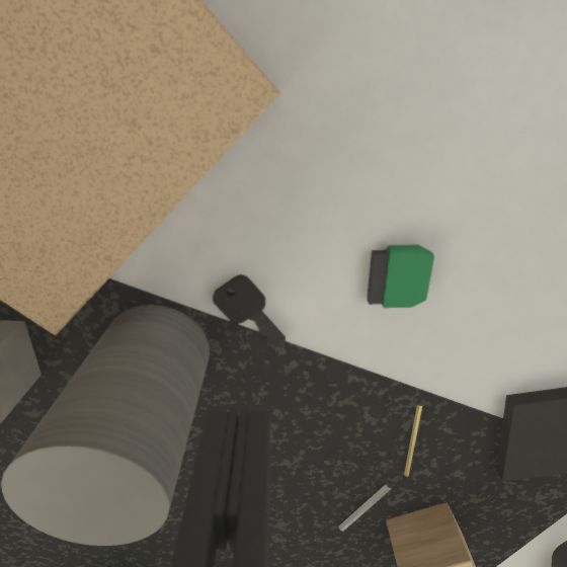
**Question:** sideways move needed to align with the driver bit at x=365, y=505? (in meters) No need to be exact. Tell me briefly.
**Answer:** Around 0.07 m right.

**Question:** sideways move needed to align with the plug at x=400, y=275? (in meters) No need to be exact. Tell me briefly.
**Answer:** Around 0.07 m right.

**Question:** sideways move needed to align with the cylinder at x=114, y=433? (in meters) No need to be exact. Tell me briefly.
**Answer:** Around 0.04 m left.

